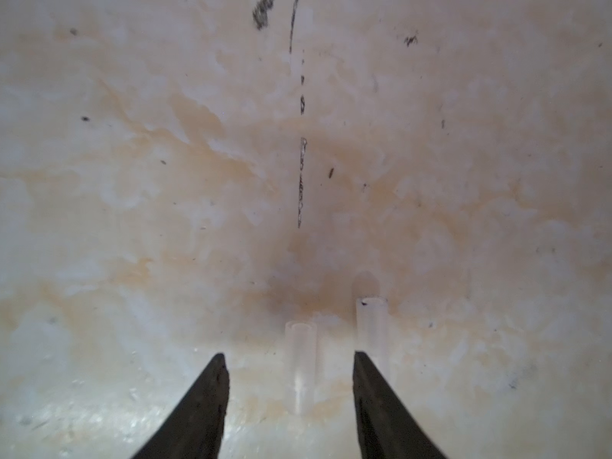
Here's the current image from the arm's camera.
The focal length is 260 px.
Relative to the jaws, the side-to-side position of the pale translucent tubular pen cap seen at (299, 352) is 4 millimetres right.
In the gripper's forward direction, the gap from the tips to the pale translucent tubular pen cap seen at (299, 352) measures 28 millimetres.
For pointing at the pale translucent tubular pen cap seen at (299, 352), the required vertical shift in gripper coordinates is down.
